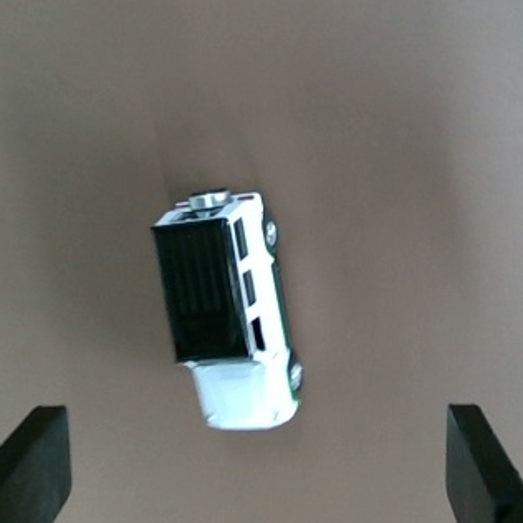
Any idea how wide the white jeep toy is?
6.1 cm
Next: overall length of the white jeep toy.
12.7 cm
